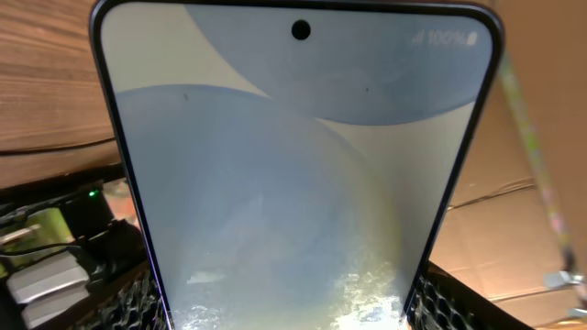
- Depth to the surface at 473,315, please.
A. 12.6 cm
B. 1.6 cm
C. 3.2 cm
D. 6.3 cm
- D
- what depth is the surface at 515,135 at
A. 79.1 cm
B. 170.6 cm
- A
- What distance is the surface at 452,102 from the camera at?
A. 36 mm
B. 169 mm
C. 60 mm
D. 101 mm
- C
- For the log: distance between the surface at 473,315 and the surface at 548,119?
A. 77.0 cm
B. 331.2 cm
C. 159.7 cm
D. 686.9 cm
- A
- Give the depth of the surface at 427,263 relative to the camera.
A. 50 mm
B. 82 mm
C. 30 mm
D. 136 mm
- B
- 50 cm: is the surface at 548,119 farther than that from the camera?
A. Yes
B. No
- A
